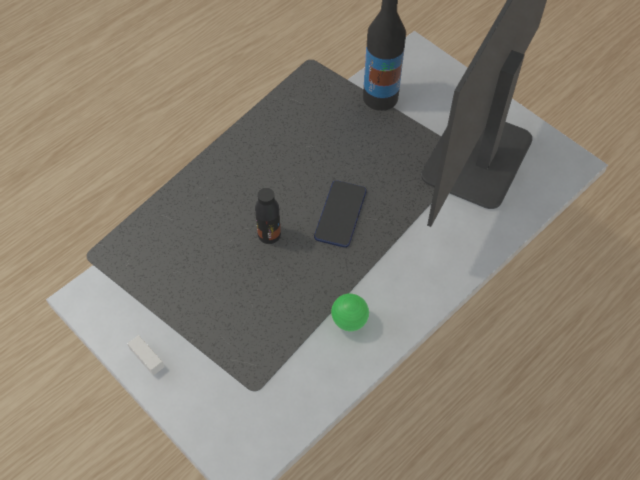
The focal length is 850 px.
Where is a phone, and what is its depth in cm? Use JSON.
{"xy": [340, 214], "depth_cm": 163.0}
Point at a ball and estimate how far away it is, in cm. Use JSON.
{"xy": [350, 312], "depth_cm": 145.8}
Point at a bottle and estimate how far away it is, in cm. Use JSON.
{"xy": [267, 217], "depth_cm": 152.7}
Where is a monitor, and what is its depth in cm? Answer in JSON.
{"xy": [489, 109], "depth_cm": 155.6}
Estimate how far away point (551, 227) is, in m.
2.452
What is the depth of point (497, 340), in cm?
225.7
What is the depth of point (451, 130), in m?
1.258
